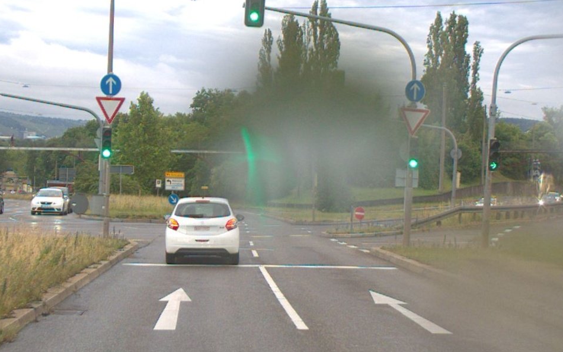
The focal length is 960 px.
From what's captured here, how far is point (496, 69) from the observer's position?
2668cm

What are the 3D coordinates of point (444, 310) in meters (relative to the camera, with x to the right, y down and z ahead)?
(2.25, 1.78, 13.47)

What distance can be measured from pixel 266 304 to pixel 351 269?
6695 mm

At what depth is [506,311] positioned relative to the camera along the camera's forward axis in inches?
528

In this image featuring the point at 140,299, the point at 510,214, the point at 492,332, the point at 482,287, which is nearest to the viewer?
the point at 492,332

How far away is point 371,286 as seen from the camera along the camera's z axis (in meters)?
16.8

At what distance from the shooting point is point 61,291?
13.7 meters

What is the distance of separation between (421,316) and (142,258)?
11.8m

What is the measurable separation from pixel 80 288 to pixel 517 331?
23.2 ft

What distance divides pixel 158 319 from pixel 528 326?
4575 mm

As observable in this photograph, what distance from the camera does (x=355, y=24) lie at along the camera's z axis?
26210mm

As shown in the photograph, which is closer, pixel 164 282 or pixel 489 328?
pixel 489 328

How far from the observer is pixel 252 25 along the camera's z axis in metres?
25.1

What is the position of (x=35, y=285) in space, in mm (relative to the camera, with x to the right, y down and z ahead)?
(-3266, 1393, 12524)

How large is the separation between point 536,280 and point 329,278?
375 centimetres

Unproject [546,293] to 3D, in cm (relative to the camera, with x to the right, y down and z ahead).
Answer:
(382, 163, 1410)

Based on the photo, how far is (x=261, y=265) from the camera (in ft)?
69.7

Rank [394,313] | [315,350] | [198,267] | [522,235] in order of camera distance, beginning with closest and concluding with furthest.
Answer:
[315,350], [394,313], [198,267], [522,235]

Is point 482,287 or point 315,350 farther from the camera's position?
point 482,287

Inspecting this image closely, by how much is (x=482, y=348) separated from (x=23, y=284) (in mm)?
5985

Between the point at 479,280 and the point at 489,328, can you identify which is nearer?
the point at 489,328

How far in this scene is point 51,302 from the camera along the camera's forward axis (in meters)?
12.7

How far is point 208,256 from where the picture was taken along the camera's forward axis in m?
21.2
